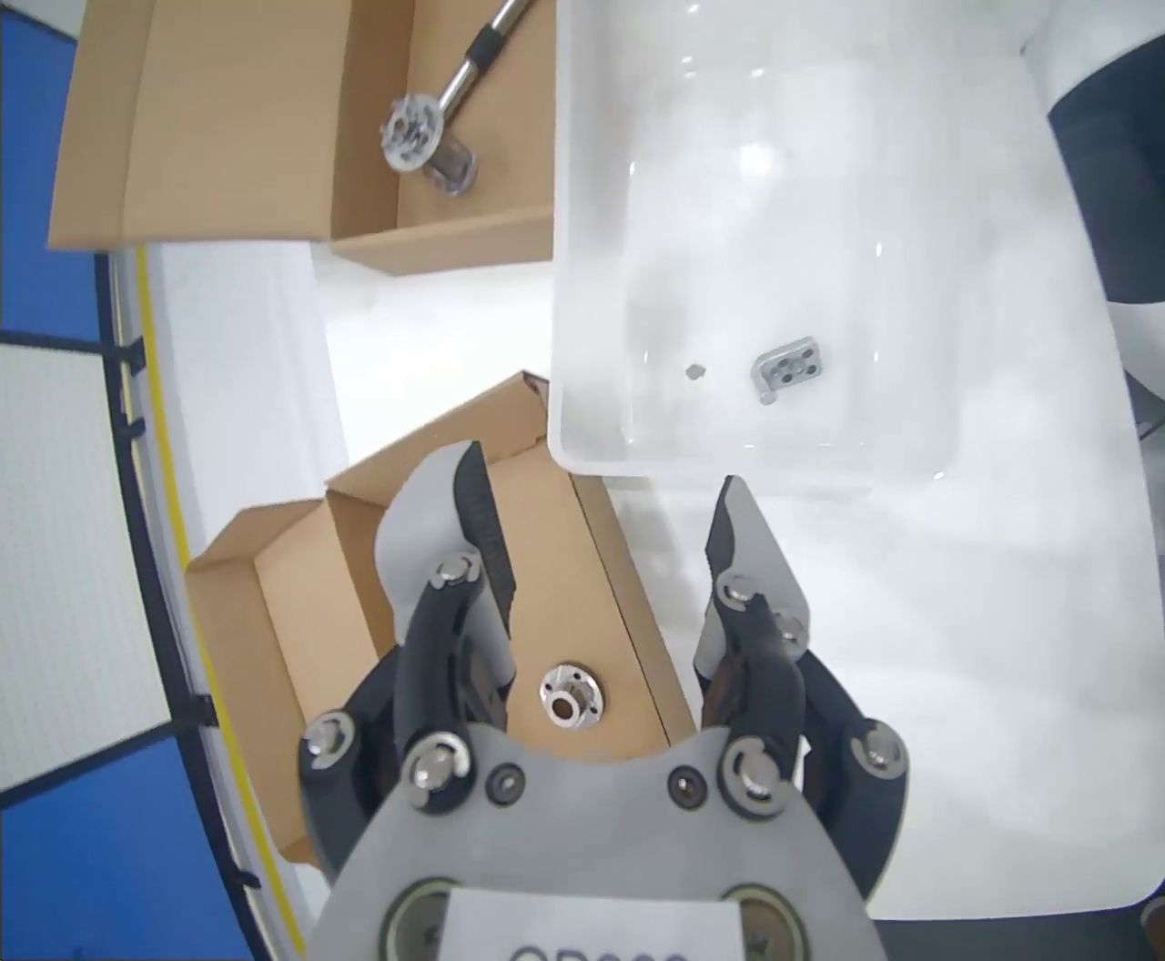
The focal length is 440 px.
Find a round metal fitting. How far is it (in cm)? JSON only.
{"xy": [569, 698], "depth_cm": 33.3}
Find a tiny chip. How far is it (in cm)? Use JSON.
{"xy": [695, 369], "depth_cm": 30.3}
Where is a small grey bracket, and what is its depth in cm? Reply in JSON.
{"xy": [787, 369], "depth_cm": 28.0}
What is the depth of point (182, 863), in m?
1.389
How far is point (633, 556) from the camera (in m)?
0.327
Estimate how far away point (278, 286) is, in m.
1.278
